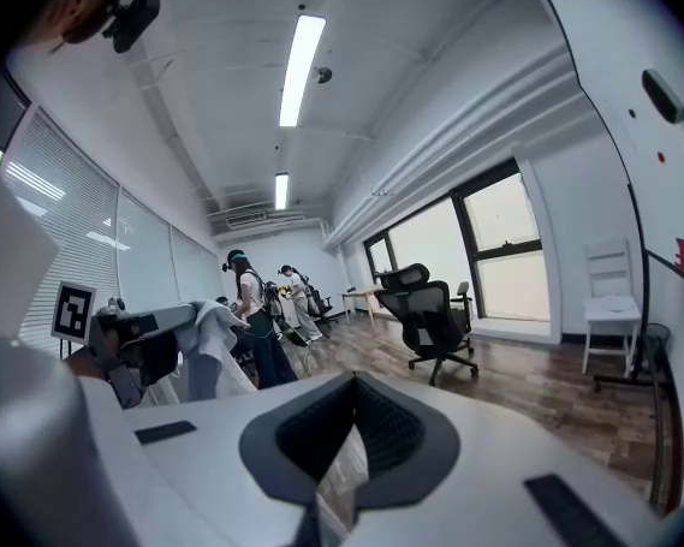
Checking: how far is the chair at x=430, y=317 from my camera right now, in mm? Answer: about 1105 millimetres
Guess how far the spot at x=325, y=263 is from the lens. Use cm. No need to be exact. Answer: about 491 centimetres
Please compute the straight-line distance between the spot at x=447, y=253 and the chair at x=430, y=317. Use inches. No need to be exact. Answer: about 64 inches
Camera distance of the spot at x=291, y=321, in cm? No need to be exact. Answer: about 458 centimetres
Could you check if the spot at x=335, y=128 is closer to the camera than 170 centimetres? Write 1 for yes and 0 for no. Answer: 0
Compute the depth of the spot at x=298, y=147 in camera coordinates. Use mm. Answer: about 2689 millimetres
